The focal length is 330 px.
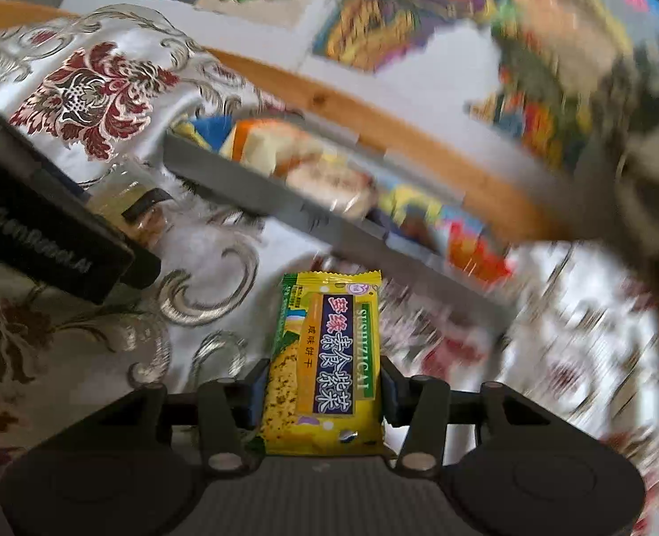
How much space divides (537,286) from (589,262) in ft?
0.34

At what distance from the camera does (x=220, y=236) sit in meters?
0.22

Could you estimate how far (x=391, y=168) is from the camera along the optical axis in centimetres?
46.8

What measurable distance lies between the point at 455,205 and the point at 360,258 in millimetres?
266

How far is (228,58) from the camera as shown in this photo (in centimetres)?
47.5

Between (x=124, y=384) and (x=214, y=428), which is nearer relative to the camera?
(x=214, y=428)

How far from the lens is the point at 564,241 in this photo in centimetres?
44.8

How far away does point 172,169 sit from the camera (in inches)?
10.91

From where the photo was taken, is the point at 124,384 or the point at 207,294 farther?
the point at 207,294

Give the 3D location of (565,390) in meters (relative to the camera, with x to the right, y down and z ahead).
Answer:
(0.194, 0.096, 0.204)

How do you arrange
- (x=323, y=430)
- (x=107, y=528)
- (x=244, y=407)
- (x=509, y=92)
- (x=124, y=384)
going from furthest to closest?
(x=509, y=92) → (x=124, y=384) → (x=323, y=430) → (x=244, y=407) → (x=107, y=528)

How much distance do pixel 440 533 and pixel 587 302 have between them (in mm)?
354

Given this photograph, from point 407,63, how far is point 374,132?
167 millimetres

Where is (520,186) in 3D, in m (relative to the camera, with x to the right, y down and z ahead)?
(0.336, -0.147, 0.500)

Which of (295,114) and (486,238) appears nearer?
(486,238)

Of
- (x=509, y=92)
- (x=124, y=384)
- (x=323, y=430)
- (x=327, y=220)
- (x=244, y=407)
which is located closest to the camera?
(x=244, y=407)

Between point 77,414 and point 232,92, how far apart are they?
1.241 feet

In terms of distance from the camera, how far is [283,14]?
0.49 meters

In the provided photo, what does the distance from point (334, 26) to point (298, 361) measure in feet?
1.97

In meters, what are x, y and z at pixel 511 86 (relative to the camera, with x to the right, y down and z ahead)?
(0.322, -0.326, 0.456)

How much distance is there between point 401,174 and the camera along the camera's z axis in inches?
18.33

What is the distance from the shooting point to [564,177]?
0.47m

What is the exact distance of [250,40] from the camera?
520mm
